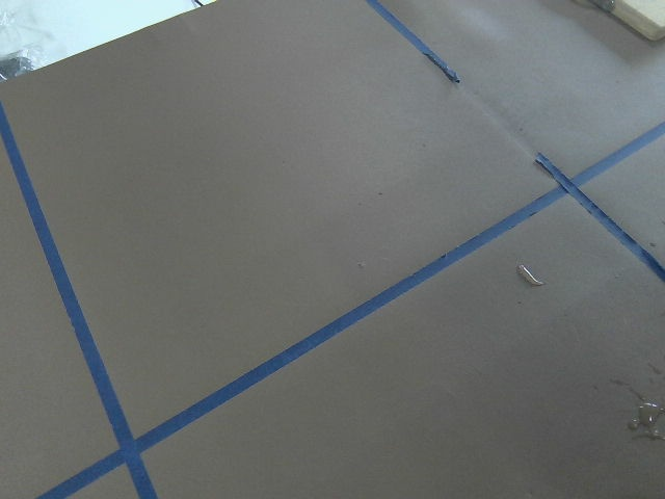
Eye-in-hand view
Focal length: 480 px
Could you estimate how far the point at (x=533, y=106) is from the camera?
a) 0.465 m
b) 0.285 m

a

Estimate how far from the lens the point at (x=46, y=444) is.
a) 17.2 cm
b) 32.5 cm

b

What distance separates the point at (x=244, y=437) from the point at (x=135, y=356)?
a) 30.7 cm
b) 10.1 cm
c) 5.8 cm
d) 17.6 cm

b

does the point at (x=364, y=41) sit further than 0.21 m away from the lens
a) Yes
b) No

a

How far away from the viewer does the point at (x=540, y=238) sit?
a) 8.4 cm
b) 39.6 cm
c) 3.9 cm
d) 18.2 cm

b

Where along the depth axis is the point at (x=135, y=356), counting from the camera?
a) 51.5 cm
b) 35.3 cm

b

